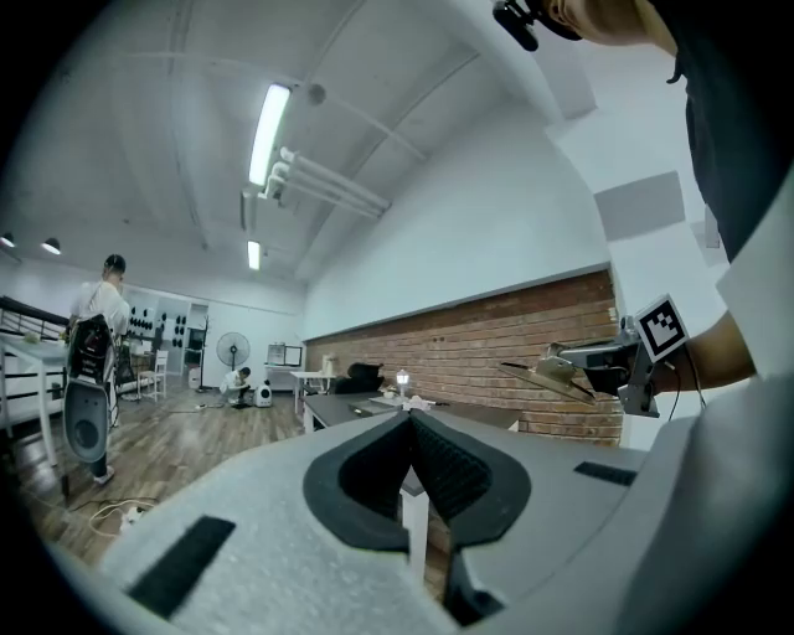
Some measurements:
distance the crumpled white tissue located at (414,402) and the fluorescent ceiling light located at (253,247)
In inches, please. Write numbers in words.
One hundred forty-four inches

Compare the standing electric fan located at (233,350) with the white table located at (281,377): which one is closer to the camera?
The standing electric fan

